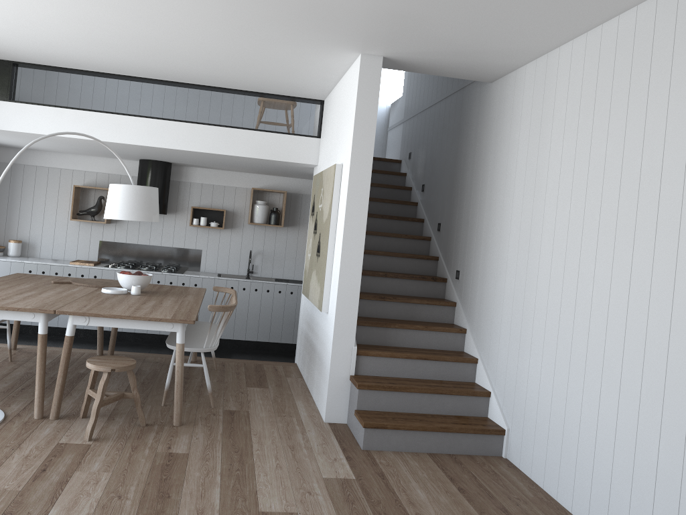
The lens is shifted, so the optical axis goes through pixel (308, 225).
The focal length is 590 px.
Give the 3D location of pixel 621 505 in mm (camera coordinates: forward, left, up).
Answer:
(2966, -1570, -1403)

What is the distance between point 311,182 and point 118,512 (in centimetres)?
579

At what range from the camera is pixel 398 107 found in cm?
794

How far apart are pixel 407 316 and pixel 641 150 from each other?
2.58 meters

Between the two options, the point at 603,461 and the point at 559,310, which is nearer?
the point at 603,461

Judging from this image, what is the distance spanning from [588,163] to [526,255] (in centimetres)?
86

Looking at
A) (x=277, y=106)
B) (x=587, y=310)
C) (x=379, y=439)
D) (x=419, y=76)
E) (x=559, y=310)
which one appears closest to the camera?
(x=587, y=310)

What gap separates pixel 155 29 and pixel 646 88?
130 inches

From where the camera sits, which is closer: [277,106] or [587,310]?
[587,310]

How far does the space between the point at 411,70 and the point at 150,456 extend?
3481 millimetres

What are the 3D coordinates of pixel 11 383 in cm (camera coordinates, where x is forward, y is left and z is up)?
(475, 238, -127)

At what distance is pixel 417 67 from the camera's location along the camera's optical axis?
4.78 metres

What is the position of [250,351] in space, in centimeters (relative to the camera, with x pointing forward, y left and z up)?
(745, 73, -158)

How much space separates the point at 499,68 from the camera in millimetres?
4605

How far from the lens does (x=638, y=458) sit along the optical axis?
9.45 feet

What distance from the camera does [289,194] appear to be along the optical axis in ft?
26.8

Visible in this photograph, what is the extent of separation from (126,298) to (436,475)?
108 inches

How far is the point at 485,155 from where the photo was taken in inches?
197

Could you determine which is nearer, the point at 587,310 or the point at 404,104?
the point at 587,310

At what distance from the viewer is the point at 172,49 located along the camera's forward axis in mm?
4962

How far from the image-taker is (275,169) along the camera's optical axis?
7221 mm

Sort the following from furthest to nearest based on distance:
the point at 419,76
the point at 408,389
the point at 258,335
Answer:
the point at 258,335, the point at 419,76, the point at 408,389

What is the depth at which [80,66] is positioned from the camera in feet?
19.1
